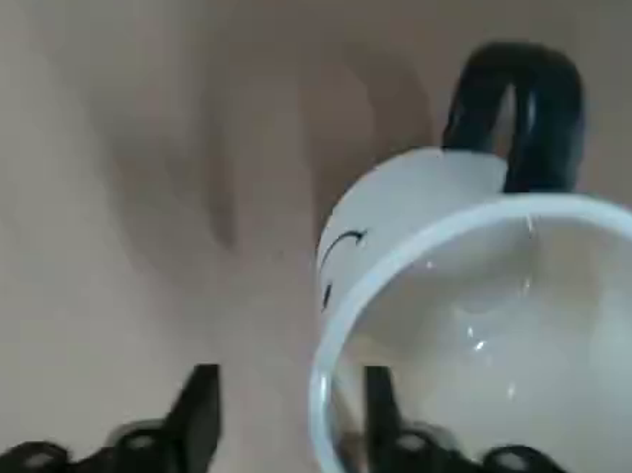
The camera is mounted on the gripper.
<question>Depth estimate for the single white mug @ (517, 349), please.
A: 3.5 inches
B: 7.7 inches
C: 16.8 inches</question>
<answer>B: 7.7 inches</answer>
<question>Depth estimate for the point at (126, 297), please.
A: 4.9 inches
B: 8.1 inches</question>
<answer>B: 8.1 inches</answer>
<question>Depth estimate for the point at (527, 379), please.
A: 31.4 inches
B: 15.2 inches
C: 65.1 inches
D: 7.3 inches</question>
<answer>D: 7.3 inches</answer>
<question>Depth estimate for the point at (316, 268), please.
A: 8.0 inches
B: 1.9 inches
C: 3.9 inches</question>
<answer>A: 8.0 inches</answer>
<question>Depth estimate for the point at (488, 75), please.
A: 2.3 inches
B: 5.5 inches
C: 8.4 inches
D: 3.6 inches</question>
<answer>B: 5.5 inches</answer>
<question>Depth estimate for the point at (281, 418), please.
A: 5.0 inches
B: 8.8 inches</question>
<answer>B: 8.8 inches</answer>
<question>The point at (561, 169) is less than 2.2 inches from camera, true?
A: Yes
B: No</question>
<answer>B: No</answer>
